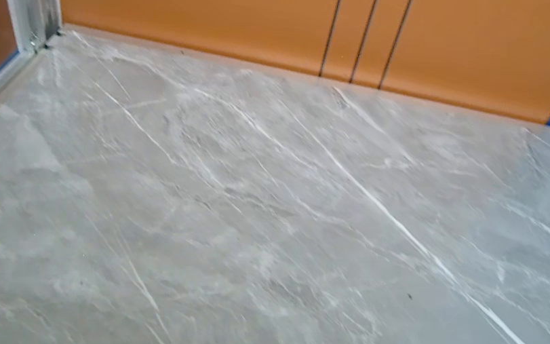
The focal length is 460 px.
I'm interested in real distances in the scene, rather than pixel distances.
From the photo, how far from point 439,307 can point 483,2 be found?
0.31m

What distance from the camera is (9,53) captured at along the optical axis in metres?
0.47

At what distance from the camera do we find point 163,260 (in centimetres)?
31.6

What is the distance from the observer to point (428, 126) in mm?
481

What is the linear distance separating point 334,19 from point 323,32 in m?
0.02

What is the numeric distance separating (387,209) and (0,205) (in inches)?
11.72

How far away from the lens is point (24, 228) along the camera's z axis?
313 millimetres

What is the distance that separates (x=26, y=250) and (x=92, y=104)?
0.16 metres

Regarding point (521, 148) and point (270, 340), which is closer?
point (270, 340)

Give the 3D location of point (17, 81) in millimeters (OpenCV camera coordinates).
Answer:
(-252, -83, 431)

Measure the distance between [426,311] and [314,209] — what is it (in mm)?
106

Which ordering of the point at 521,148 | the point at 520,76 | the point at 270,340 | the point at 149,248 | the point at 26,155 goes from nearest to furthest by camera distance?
the point at 270,340 < the point at 149,248 < the point at 26,155 < the point at 521,148 < the point at 520,76

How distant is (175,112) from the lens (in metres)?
0.42

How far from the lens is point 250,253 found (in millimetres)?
332

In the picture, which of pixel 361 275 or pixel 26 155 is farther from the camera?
pixel 26 155

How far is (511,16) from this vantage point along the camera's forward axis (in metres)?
0.48

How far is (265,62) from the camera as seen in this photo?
54.5 cm

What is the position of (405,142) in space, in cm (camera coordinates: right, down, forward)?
(12.6, -2.9, 45.4)

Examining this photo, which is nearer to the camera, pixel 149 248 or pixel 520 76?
pixel 149 248

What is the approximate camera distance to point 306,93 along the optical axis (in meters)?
0.48

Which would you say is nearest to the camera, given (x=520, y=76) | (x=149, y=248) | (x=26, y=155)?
(x=149, y=248)

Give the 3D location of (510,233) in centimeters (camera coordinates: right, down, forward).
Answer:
(19.5, 4.7, 39.3)

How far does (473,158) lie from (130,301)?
343 millimetres
